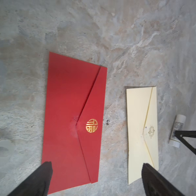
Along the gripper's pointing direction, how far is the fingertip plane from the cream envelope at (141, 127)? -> 16.1 cm
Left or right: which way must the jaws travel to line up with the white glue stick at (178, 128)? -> Right
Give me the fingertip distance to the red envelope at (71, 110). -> 11.9 cm
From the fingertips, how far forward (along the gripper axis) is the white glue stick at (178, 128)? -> 20.8 cm
